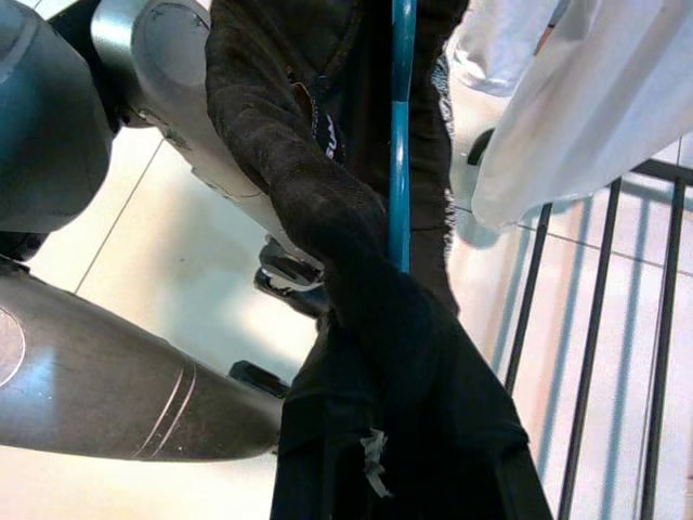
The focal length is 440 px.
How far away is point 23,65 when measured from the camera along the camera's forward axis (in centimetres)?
19.5

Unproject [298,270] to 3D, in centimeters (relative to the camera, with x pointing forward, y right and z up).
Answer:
(55.1, -5.9, -1.7)

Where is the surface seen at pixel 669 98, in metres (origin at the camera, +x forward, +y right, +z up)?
(0.494, 0.366, 0.179)

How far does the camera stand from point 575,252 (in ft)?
2.725

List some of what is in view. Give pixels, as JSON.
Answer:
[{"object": "blue bar", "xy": [400, 131]}]

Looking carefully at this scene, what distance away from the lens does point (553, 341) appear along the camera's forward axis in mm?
775

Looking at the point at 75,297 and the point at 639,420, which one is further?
the point at 639,420

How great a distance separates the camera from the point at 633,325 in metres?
0.769

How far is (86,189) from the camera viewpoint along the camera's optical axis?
25.3cm

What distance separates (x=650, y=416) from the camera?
0.711 meters

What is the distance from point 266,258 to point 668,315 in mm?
704

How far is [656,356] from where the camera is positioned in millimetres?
746

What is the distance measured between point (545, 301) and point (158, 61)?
75.0 cm

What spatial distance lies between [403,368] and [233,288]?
2.684 feet

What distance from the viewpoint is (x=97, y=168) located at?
25.4 cm

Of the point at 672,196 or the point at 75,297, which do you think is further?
the point at 672,196

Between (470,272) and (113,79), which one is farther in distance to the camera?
(470,272)

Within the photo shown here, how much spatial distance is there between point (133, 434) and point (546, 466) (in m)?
0.662
